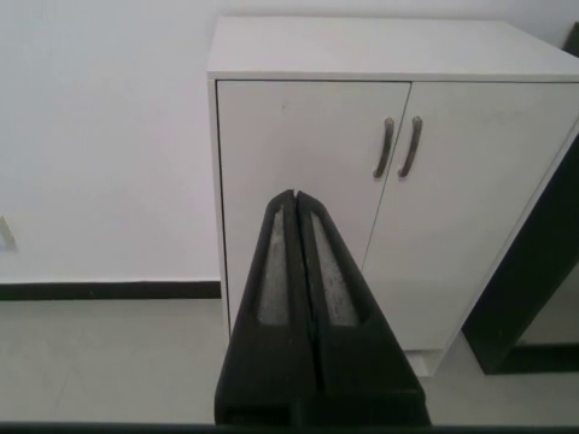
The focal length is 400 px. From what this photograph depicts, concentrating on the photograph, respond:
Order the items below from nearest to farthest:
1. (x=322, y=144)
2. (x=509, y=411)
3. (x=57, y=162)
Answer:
(x=322, y=144) → (x=57, y=162) → (x=509, y=411)

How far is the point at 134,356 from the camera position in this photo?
3.679 ft

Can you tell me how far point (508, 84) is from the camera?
590mm

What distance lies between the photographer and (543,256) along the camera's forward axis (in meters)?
0.93

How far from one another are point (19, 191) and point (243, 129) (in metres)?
0.74

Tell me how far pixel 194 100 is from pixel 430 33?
488 millimetres

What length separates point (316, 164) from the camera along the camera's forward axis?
0.64 m

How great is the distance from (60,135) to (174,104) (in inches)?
11.11

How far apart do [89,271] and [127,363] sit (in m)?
0.30

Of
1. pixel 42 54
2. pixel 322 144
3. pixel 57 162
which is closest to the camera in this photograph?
pixel 322 144

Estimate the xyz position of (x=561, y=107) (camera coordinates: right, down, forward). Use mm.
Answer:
(412, -166, 625)

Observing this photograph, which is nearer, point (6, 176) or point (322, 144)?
point (322, 144)

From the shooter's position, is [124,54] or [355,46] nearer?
[355,46]

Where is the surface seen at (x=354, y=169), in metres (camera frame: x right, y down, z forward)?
(0.103, -0.077, 0.651)

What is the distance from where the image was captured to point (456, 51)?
2.118ft

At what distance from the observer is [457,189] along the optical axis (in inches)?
27.90

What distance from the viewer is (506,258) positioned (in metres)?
1.05

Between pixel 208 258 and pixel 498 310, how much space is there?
2.704 ft

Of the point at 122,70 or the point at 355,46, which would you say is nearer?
the point at 355,46

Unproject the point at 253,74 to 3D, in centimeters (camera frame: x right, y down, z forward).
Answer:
(-4.8, -19.0, 52.4)

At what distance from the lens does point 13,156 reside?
902 millimetres

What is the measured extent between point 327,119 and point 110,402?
950 millimetres

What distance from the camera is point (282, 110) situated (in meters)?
0.57
